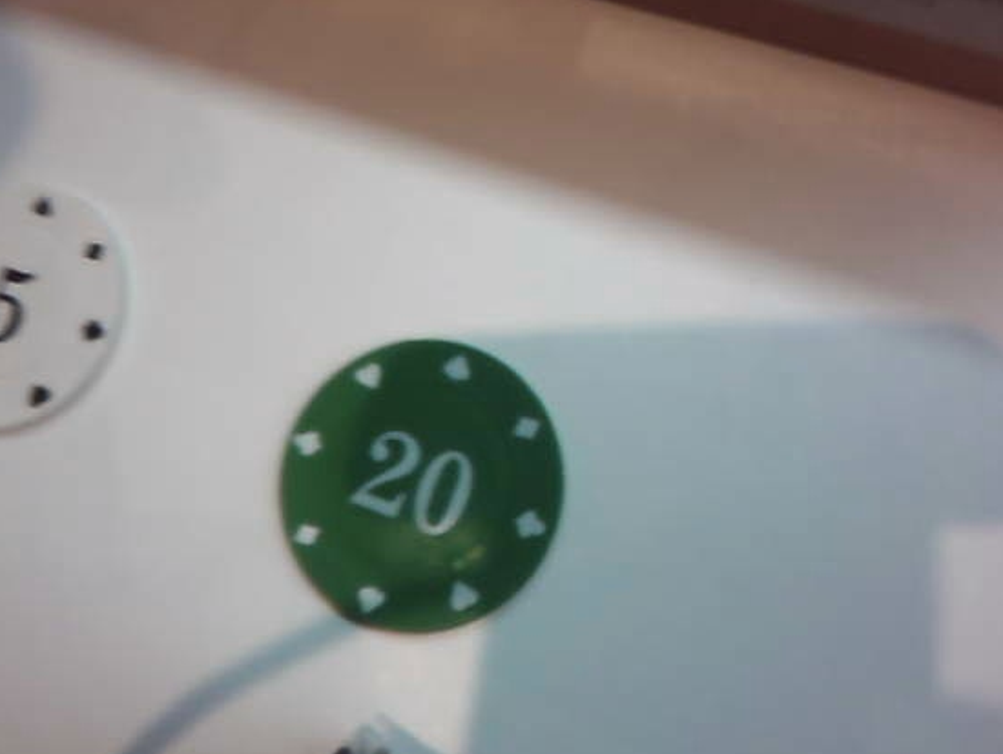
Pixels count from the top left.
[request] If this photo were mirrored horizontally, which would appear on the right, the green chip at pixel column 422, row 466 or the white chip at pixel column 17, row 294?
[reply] the white chip
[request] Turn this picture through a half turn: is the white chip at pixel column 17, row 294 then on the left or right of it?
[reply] right
